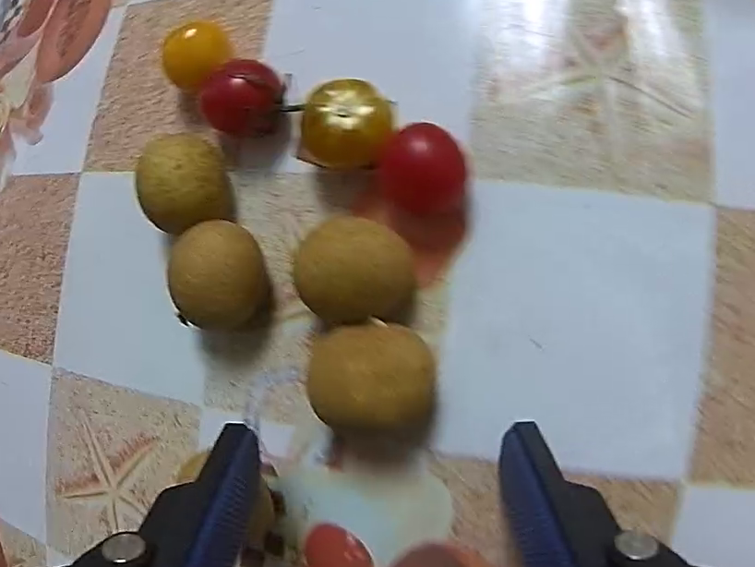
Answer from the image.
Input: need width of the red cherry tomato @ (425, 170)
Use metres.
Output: 0.020 m
